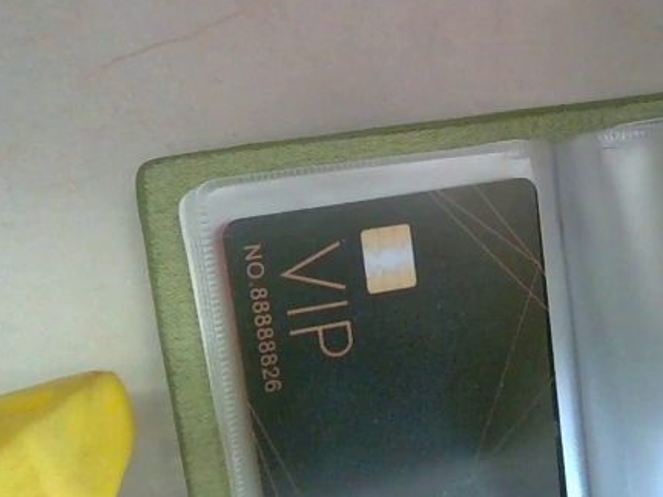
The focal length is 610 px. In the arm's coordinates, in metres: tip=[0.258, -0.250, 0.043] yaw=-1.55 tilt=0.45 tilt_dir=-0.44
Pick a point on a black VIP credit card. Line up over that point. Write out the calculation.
Black VIP credit card: pixel (393, 315)
Where the gripper would land: (413, 369)
Offset right in the picture: about -0.004 m
Offset up in the picture: about 0.010 m
Picture right, in the arm's axes = (cos(yaw), sin(yaw)) = (cos(-1.55), sin(-1.55)) = (0.021, -1.000)
Picture up, in the arm's axes = (-sin(yaw), cos(yaw)) = (1.000, 0.021)
Move = offset right * picture right + offset up * picture up = -0.004 * (0.021, -1.000) + 0.010 * (1.000, 0.021) = (0.010, 0.004) m
Goal = tip + move = (0.258, -0.250) + (0.010, 0.004) = (0.268, -0.246) m
Length of the move = sqrt(0.010^2 + 0.004^2) = 0.011 m
Lined up to begin with (within 0.02 m)? 0.011 < 0.02, so yes
